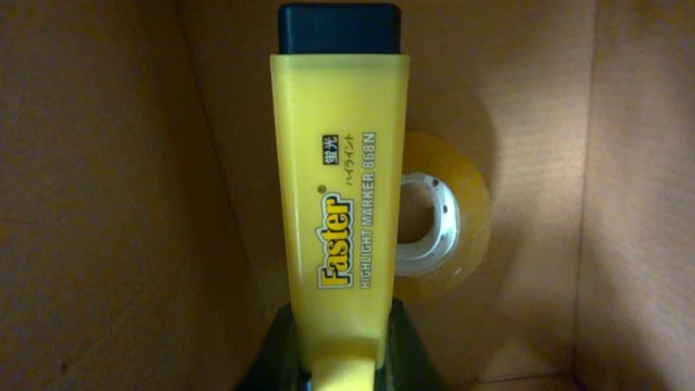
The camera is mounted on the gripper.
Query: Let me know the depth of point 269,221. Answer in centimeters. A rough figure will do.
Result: 13 centimeters
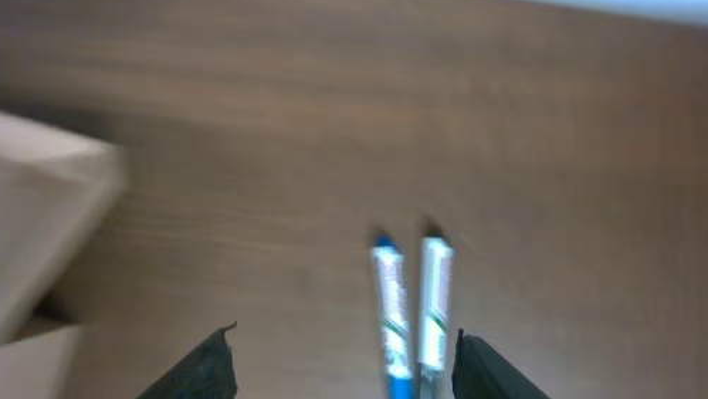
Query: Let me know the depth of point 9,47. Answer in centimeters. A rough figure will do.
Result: 36 centimeters
